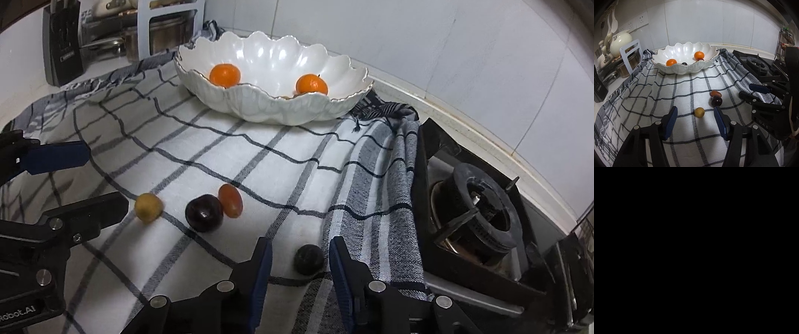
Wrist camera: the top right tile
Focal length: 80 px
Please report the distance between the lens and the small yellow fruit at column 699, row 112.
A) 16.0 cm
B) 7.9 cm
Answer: A
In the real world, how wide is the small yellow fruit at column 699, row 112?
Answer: 2.2 cm
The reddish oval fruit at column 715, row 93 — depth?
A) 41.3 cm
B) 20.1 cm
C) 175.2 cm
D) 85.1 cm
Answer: B
